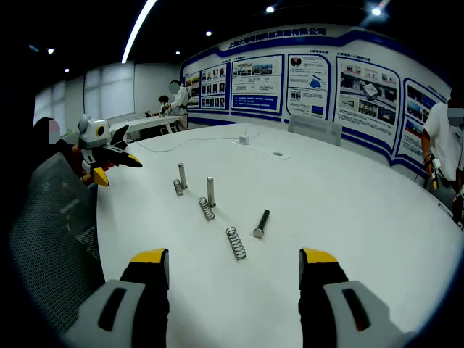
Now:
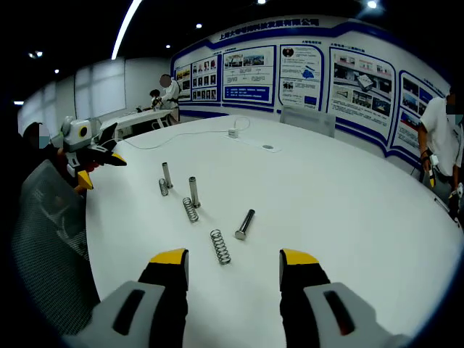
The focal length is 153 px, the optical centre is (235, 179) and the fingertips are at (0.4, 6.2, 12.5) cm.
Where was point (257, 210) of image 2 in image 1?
[271, 210]
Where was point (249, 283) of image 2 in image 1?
[265, 278]
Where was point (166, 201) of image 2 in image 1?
[181, 201]
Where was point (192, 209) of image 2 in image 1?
[208, 208]
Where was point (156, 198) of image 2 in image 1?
[171, 197]
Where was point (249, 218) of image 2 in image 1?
[265, 218]
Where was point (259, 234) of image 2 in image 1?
[275, 233]
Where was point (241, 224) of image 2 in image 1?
[258, 223]
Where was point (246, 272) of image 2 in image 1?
[262, 269]
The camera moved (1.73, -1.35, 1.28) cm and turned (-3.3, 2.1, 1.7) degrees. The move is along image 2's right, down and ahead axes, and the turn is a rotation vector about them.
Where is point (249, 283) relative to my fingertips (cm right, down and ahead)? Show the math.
Match in image 1: (265, 278)
Lens distortion: too large to triangulate
Estimated depth ~ 15.1 cm
Right of the camera ~ 1.7 cm
Down from the camera ~ 12.3 cm
Offset = (right, down, depth) - fingertips = (1.7, 12.3, 15.1) - (0.4, 6.2, 12.5) = (1.3, 6.1, 2.6) cm
Between the fingers? no
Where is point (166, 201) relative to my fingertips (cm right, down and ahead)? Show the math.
Match in image 1: (181, 201)
Lens distortion: too large to triangulate
Estimated depth ~ 27.2 cm
Right of the camera ~ -13.2 cm
Down from the camera ~ 4.3 cm
Offset = (right, down, depth) - fingertips = (-13.2, 4.3, 27.2) - (0.4, 6.2, 12.5) = (-13.6, -1.9, 14.7) cm
Between the fingers? no
